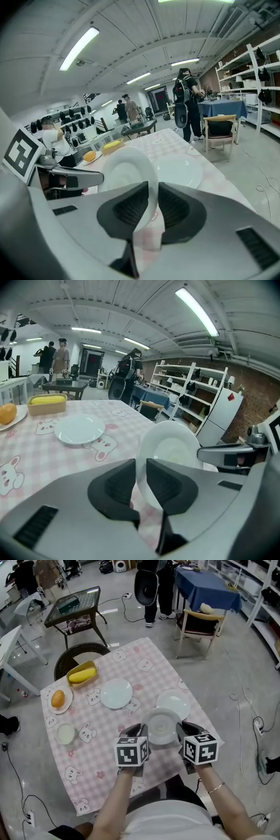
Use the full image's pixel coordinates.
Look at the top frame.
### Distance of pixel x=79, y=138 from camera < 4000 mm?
yes

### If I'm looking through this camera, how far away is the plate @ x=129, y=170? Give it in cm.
14.5 cm

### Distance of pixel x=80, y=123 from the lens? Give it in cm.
243.9 cm

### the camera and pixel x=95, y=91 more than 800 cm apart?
no

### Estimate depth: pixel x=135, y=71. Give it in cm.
335.2 cm

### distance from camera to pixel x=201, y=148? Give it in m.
1.288 m

